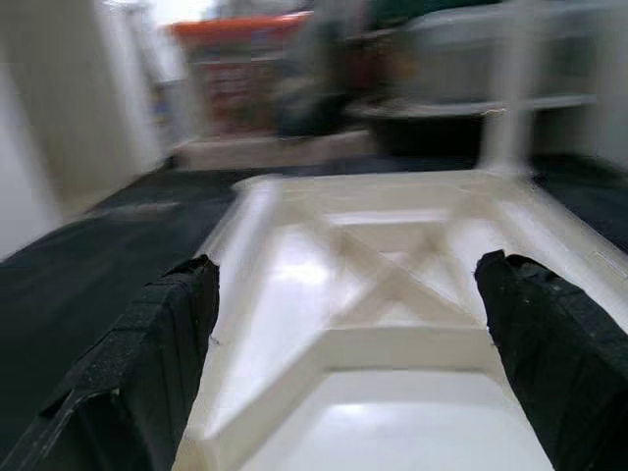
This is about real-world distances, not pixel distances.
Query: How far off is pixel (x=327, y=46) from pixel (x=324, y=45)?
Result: approx 0.7 cm
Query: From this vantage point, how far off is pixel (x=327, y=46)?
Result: About 86.3 cm.
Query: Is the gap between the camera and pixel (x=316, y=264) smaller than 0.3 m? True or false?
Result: false
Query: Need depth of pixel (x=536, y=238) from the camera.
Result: Somewhere near 33.4 cm.
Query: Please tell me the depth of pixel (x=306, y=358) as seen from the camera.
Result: It's about 25.9 cm away.
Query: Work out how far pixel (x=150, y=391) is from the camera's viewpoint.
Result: Its depth is about 6.7 cm.
